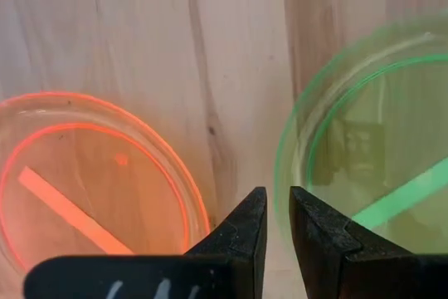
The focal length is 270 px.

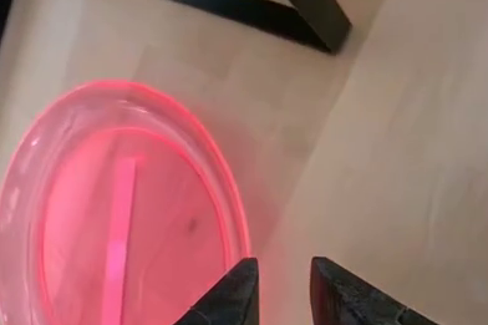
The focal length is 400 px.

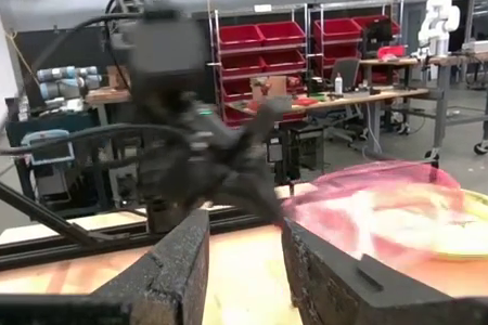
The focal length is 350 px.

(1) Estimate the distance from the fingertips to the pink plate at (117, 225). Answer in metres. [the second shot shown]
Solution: 0.111 meters
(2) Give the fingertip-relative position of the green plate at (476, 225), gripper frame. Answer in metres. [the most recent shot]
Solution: right 0.255 meters / down 0.123 meters / forward 0.202 meters
